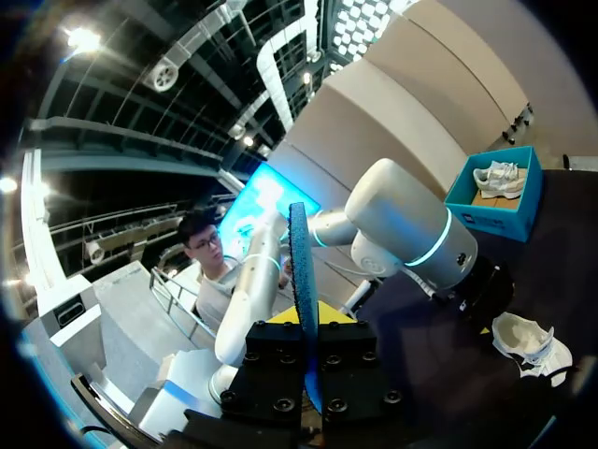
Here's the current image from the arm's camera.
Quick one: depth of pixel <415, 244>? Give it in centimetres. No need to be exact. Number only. 21
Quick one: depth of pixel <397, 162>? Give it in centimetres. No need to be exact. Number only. 161
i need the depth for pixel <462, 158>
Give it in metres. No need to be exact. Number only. 1.68
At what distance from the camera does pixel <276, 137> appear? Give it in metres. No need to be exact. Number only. 6.87
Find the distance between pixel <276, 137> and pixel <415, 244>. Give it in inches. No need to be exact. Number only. 303
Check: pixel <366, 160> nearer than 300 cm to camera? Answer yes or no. Yes.
